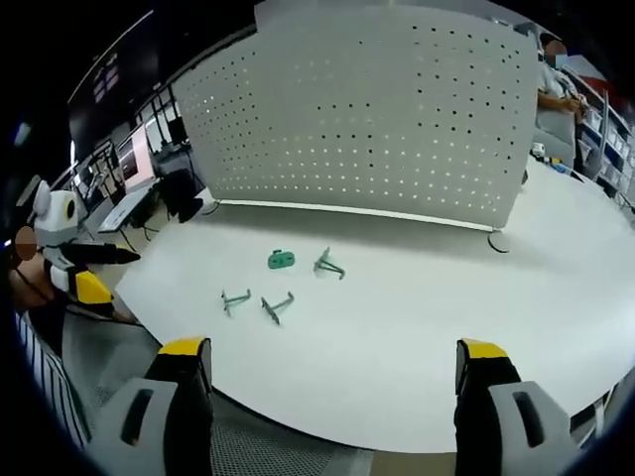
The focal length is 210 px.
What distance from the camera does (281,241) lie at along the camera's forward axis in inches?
14.73

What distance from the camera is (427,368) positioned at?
0.609 ft

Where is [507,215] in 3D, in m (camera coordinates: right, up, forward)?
(0.326, 0.052, 0.282)

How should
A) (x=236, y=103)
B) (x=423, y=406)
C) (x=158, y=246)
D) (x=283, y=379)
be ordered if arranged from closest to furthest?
(x=423, y=406) → (x=283, y=379) → (x=236, y=103) → (x=158, y=246)

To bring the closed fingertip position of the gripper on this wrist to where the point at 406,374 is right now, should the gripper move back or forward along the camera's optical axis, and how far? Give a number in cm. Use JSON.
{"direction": "forward", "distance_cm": 5.9}

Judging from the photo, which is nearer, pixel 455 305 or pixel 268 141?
pixel 455 305

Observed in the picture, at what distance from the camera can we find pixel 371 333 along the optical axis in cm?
23.1

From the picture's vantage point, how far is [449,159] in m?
0.269

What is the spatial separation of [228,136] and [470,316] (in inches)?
21.14

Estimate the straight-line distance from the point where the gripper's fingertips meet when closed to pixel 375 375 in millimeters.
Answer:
115

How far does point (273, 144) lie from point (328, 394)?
404mm

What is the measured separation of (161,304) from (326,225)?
36.5 cm

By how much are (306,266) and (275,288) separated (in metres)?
0.059

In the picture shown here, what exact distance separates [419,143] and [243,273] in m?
0.349

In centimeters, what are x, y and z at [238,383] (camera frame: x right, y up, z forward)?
(-11.1, -16.9, 19.6)

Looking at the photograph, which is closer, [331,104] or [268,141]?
[331,104]

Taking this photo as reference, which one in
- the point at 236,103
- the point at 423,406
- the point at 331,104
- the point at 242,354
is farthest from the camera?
the point at 236,103

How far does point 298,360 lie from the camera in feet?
0.711

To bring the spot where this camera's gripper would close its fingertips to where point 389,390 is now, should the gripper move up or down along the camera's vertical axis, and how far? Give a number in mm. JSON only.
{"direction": "down", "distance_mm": 100}

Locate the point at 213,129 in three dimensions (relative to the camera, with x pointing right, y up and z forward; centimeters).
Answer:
(-25.9, 25.5, 36.4)

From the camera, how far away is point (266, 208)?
46.8 centimetres

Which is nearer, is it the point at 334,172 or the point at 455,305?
the point at 455,305

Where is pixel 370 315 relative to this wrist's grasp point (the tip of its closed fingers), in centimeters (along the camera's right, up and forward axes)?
(3.9, -3.5, 12.1)

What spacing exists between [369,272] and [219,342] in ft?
0.781

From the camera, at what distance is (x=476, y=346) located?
0.259 ft

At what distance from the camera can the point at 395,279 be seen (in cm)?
28.2

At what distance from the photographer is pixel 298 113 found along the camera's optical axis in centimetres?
29.9
